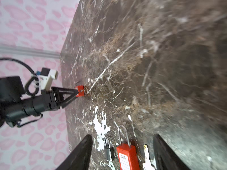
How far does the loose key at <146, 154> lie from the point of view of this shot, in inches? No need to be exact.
6 inches
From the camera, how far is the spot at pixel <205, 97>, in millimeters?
97 millimeters
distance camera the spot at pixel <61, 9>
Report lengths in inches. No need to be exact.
18 inches
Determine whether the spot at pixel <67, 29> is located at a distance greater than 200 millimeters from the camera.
Yep
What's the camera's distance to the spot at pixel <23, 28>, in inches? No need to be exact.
21 inches
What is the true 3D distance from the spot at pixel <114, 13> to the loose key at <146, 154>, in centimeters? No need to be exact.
28 centimeters
